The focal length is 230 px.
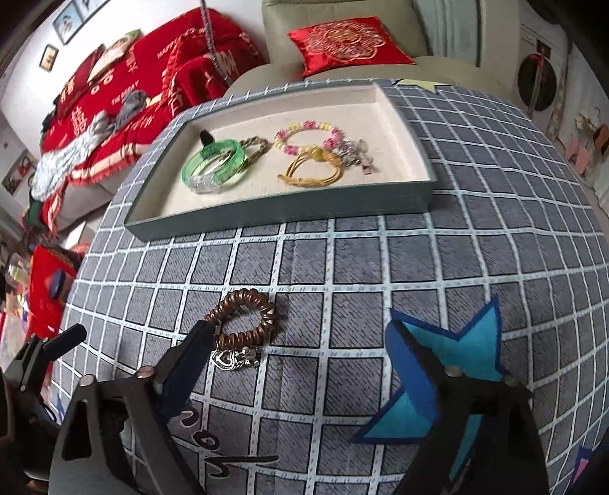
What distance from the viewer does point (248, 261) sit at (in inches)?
7.08

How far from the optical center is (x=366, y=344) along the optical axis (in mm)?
132

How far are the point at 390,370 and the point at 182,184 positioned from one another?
0.283 m

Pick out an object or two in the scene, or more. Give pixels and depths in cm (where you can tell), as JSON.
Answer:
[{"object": "brown bracelet", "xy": [241, 318]}, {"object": "tray", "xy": [289, 207], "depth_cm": 17.0}, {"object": "silver heart charm", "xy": [230, 358], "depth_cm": 14.2}, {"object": "blue star sticker", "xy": [460, 354], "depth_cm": 11.3}]

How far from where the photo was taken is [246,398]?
0.131 m

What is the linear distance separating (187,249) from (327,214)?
0.428ft

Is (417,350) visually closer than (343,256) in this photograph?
Yes

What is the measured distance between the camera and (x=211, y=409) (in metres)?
0.130

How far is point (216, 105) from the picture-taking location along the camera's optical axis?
1.241ft

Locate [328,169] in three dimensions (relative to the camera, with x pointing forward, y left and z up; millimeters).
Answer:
(204, -28, 84)

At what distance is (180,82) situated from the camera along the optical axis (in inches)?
23.76

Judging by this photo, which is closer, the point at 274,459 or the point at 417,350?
the point at 417,350

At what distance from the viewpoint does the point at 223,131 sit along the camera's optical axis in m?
0.294

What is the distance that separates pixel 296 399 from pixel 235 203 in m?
0.141

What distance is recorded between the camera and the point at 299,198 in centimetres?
16.1

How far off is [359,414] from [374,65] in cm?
87.9

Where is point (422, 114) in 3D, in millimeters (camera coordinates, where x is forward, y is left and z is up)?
(235, -165, 194)

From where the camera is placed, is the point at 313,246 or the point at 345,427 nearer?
the point at 345,427
